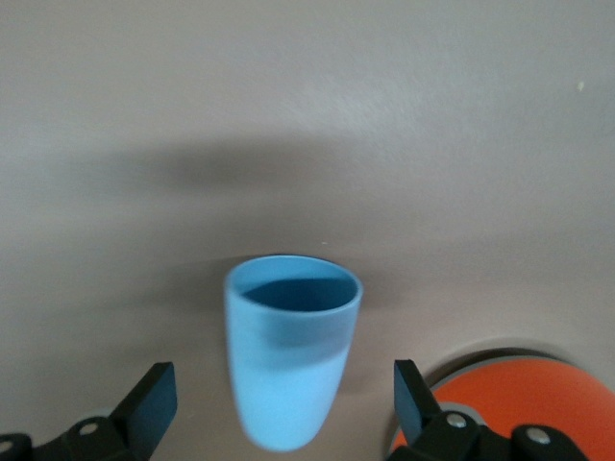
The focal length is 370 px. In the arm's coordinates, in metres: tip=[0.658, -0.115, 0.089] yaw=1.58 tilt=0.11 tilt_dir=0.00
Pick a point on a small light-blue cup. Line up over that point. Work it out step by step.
Small light-blue cup: at (293, 330)
Where the gripper would land: (288, 332)
Offset right in the picture ≈ 0.003 m
Offset up in the picture ≈ 0.001 m
Picture right, in the arm's axes = (cos(yaw), sin(yaw)) = (cos(1.58), sin(1.58)) = (-0.009, 1.000)
Picture up, in the arm's axes = (-sin(yaw), cos(yaw)) = (-1.000, -0.009)
Move = offset right · picture right + offset up · picture up = 0.003 · (-0.009, 1.000) + 0.001 · (-1.000, -0.009) = (-0.001, 0.003) m
Target = tip + move = (0.658, -0.115) + (-0.001, 0.003) = (0.657, -0.112) m
Length of the move = √((-0.001)² + 0.003²) = 0.003 m
Already lined up (within 0.02 m)? 0.003 < 0.02, so yes
